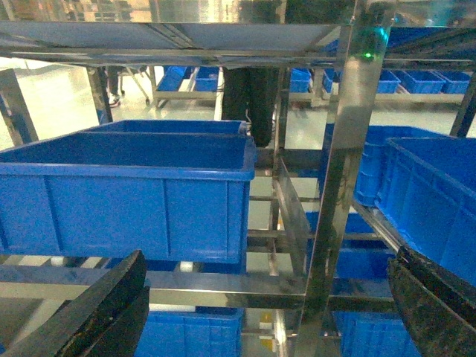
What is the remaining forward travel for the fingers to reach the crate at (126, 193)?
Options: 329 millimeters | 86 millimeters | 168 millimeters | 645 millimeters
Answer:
329 millimeters
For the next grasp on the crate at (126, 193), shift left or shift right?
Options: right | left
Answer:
left
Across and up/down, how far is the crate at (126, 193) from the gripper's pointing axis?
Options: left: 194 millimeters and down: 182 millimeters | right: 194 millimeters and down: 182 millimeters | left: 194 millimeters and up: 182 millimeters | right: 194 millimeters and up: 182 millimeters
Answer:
left: 194 millimeters and down: 182 millimeters
